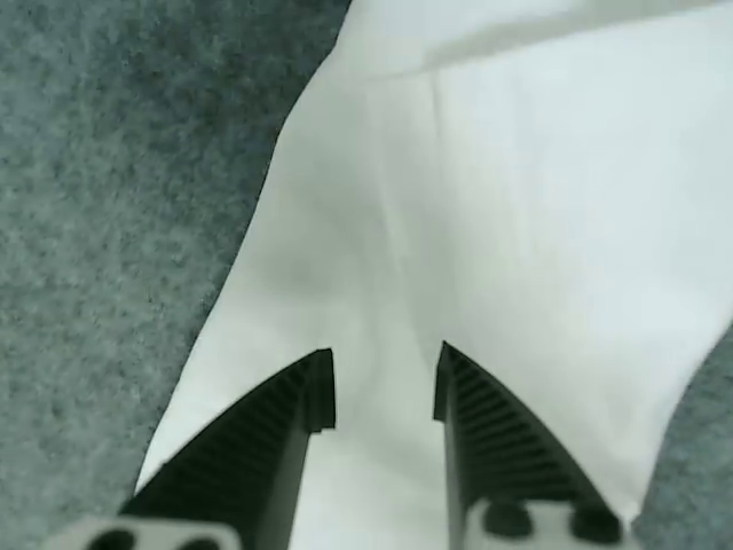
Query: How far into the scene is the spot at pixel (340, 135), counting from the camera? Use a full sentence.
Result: The photo places the spot at pixel (340, 135) at a depth of 14.4 centimetres.
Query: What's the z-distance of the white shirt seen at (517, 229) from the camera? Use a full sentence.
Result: The distance from the camera to the white shirt seen at (517, 229) is 14.5 centimetres.
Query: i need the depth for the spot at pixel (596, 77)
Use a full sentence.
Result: The estimated depth of the spot at pixel (596, 77) from the camera is 13.5 centimetres.
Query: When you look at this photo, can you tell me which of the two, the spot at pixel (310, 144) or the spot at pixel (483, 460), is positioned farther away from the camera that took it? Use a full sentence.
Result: Looking at the spot at pixel (310, 144) and the spot at pixel (483, 460), the one further back is the spot at pixel (310, 144).
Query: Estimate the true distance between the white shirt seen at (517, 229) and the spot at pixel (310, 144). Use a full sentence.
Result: The direct distance between the white shirt seen at (517, 229) and the spot at pixel (310, 144) works out to 6.2 centimetres.
